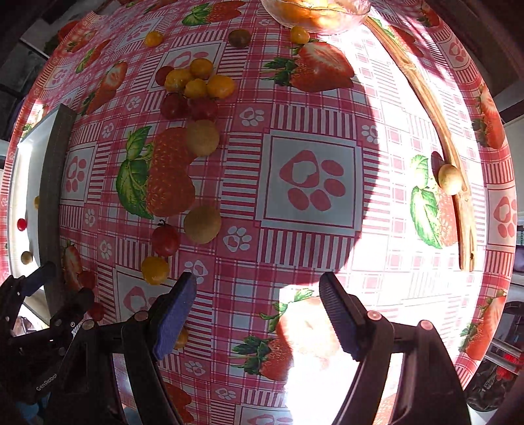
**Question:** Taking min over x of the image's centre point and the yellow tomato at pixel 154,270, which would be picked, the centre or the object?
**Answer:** The object

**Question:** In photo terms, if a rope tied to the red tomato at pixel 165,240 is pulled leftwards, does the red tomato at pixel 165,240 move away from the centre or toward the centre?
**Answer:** Away from the centre

